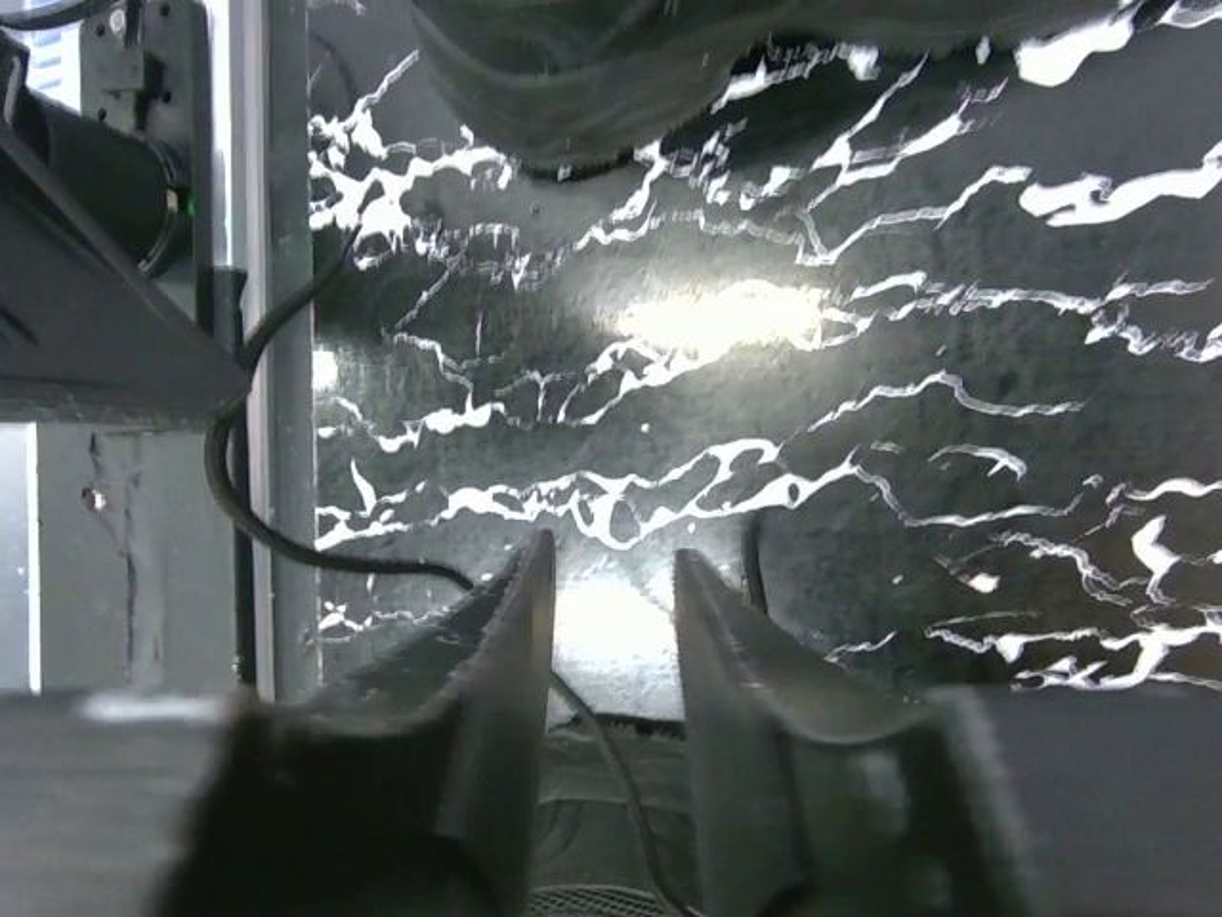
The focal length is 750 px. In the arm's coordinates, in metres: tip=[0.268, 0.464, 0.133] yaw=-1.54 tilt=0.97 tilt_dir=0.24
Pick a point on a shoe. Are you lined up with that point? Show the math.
Shoe: at (611, 851)
Spot straight below the gripper: (713, 541)
Error right in the image ≈ -0.016 m
Error up in the image ≈ -0.080 m
Image right, in the arm's axes = (cos(yaw), sin(yaw)) = (cos(-1.54), sin(-1.54)) = (0.031, -1.000)
Image up, in the arm's axes = (-sin(yaw), cos(yaw)) = (1.000, 0.031)
Move = error right * image right + error up * image up = -0.016 * (0.031, -1.000) + (-0.080) * (1.000, 0.031) = (-0.080, 0.014) m
New position = tip + move = (0.268, 0.464) + (-0.080, 0.014) = (0.188, 0.478) m
Distance to move = sqrt((-0.080)^2 + 0.014^2) = 0.081 m
Lined up (within 0.02 m)? 0.081 >= 0.02, so no
